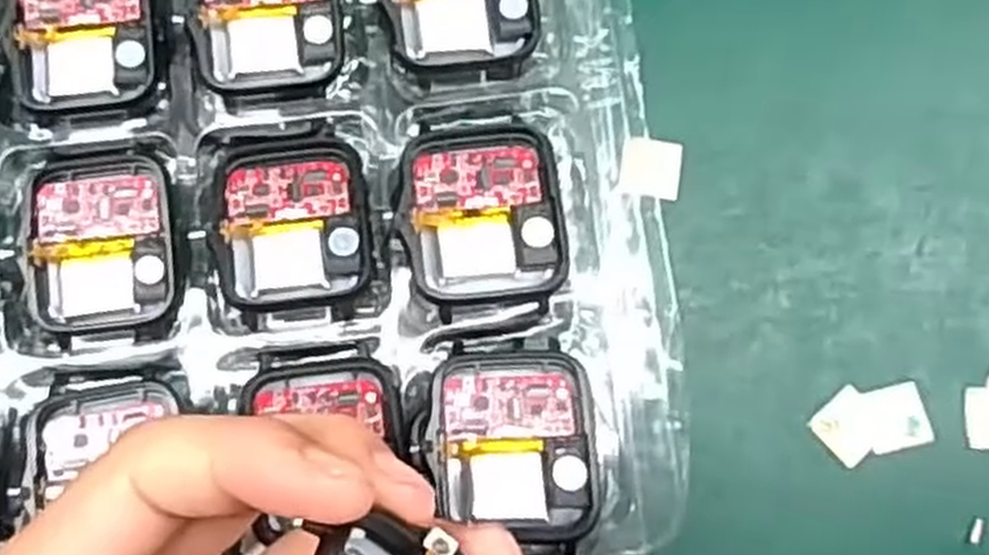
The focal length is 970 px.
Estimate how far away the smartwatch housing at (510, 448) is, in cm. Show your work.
Edge pixels: (522, 352), (522, 543)
True span ≈ 4.4 cm
Span in the image = 543 - 352 = 191 px
Depth = focal length × true span / span in the image = 970 × 4.4 / 191 = 22.3 cm
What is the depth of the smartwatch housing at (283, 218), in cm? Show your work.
Edge pixels: (291, 146), (291, 308)
True span ≈ 4.0 cm
Span in the image = 308 - 146 = 162 px
Depth = focal length × true span / span in the image = 970 × 4.0 / 162 = 24.0 cm
